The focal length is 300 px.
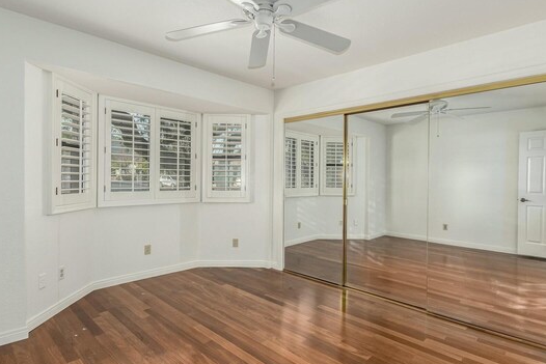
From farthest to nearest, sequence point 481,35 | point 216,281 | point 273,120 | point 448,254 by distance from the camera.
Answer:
1. point 273,120
2. point 216,281
3. point 448,254
4. point 481,35

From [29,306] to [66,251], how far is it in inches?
23.9

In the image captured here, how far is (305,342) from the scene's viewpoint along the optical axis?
2357 millimetres

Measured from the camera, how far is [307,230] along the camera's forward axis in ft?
14.1

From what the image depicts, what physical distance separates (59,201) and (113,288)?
1.22m

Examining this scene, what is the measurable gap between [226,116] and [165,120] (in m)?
0.82

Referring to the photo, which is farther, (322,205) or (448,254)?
(322,205)

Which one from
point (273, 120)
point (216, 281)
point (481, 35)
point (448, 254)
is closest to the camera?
point (481, 35)

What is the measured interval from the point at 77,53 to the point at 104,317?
2347 millimetres

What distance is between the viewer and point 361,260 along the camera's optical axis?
3.82 metres

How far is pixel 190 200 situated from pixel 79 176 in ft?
4.59

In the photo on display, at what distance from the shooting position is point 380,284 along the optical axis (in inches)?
138

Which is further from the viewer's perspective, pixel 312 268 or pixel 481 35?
pixel 312 268

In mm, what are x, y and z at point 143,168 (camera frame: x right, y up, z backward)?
(-1580, 167, -3746)

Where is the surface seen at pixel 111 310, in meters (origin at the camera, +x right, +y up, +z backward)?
(-1.52, -1.21, -2.90)

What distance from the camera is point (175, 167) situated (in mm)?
4023

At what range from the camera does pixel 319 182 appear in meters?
4.11

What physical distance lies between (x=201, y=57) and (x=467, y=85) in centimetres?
257

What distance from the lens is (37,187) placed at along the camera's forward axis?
8.51 feet

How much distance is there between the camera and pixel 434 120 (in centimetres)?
302

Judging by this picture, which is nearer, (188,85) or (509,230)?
(509,230)

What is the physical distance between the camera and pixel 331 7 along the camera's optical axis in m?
2.20

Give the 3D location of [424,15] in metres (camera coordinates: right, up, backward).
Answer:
(1.15, 1.27, -2.28)
